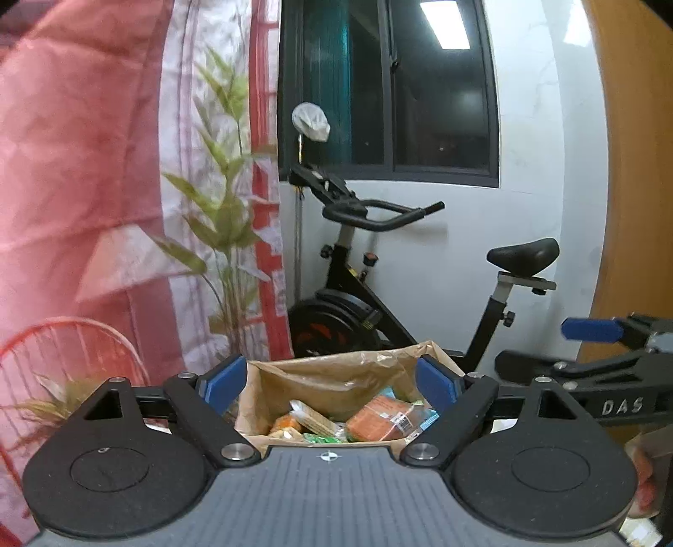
Question: Distance of the brown paper bag near (337, 370) from the lens? Answer in a sentence.
Answer: The picture puts the brown paper bag near (337, 370) at a depth of 48.6 cm.

Question: Distance of the cracker pack near (311, 417) from the lens? Answer in a sentence.
Answer: The picture puts the cracker pack near (311, 417) at a depth of 45.8 cm.

Question: Distance of the black exercise bike near (361, 297) from the lens? Answer in a sentence.
Answer: The picture puts the black exercise bike near (361, 297) at a depth of 115.6 cm.

Question: Distance of the orange-brown packet near (379, 419) from the lens? Answer in a sentence.
Answer: The picture puts the orange-brown packet near (379, 419) at a depth of 39.1 cm.

Question: Distance of the spot at pixel (520, 131) from the lens? Answer in a sentence.
Answer: The picture puts the spot at pixel (520, 131) at a depth of 93.1 cm.

Question: Distance of the spot at pixel (112, 114) from the lens? Answer in a sentence.
Answer: The picture puts the spot at pixel (112, 114) at a depth of 42.2 cm.

Question: Could you work out the distance between the cracker pack near (311, 417) and the black exercise bike near (361, 297)? Answer in a sentence.
Answer: Between the cracker pack near (311, 417) and the black exercise bike near (361, 297), the distance is 73.1 cm.

